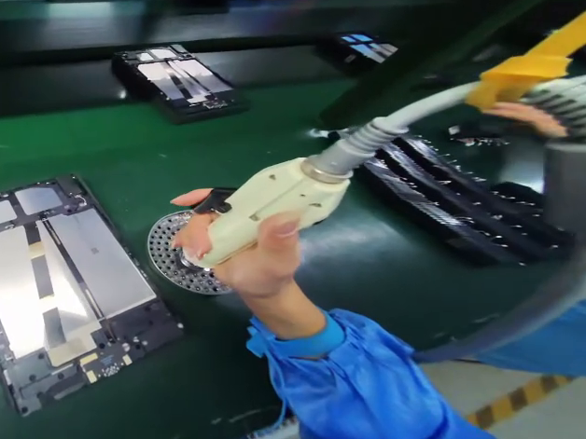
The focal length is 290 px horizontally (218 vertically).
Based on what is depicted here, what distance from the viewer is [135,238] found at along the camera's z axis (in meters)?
0.297

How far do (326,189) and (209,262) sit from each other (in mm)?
119

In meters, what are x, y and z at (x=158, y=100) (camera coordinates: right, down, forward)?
(-0.175, -0.254, 0.445)

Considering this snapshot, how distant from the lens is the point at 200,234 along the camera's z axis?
23.6cm

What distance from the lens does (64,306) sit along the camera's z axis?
0.219 metres

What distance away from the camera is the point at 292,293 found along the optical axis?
260 millimetres

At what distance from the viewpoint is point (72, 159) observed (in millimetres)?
307

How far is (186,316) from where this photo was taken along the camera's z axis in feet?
1.001

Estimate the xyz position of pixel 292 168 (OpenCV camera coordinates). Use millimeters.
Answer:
(2, -33, 175)

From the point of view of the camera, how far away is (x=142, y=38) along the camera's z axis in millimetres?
713

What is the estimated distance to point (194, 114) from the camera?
1.492ft

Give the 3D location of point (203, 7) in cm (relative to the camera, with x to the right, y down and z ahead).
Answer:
(-16.7, -75.0, 74.1)

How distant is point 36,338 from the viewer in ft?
0.650

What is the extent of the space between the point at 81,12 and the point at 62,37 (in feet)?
0.313
